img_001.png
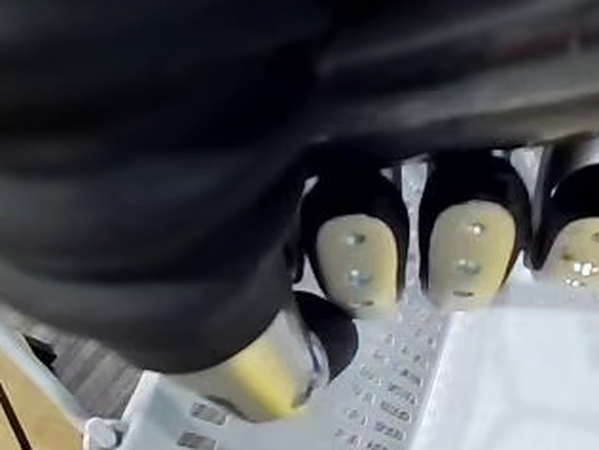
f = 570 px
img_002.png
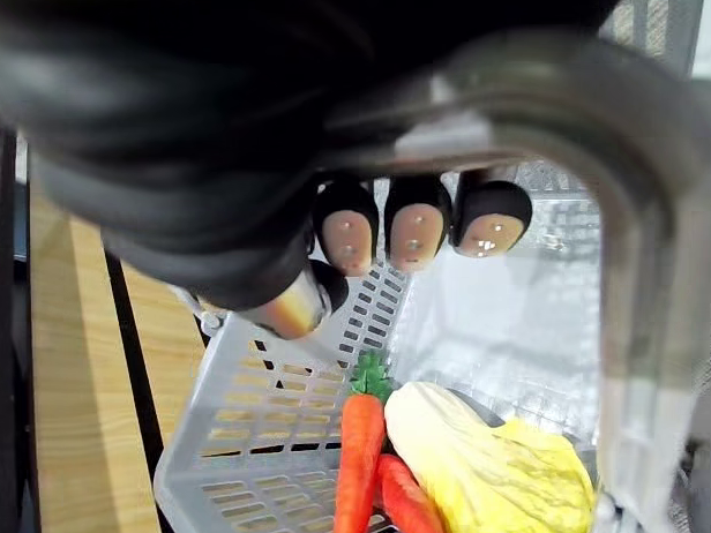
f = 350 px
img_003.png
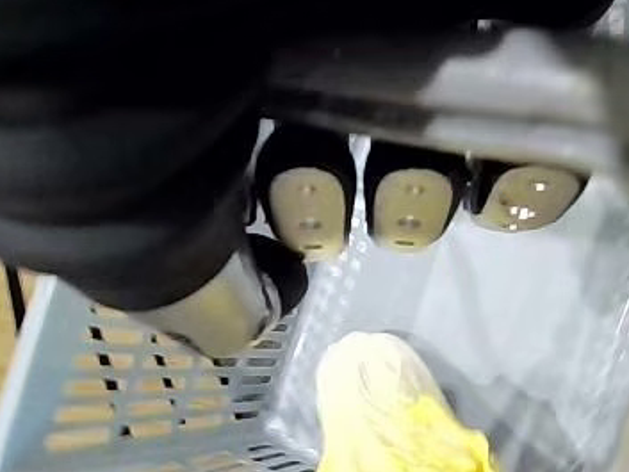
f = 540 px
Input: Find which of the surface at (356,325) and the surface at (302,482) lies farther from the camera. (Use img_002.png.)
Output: The surface at (356,325).
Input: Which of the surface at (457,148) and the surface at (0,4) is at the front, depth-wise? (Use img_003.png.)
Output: The surface at (0,4).
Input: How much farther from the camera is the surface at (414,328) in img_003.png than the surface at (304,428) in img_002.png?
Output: 2.2 in.
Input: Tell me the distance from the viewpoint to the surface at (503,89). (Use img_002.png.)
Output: Approx. 2.0 in.
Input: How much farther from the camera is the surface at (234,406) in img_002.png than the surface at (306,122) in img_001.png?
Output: 7.0 in.
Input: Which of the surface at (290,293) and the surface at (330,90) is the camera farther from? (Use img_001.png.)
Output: The surface at (290,293).
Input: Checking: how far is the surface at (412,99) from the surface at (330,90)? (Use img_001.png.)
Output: Approx. 0.4 in.
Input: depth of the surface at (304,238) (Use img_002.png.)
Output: Approx. 3.2 in.
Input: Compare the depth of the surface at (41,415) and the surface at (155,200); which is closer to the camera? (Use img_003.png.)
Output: The surface at (155,200).
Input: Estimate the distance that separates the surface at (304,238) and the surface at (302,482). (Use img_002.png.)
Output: Approx. 9.9 in.
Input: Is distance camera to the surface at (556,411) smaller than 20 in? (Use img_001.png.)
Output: Yes.
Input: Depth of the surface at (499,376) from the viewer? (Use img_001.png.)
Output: Approx. 13.4 in.
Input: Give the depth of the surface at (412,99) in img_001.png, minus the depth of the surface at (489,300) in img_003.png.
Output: -10.1 in.
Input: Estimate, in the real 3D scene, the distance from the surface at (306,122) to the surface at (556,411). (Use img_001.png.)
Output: Approx. 12.0 in.
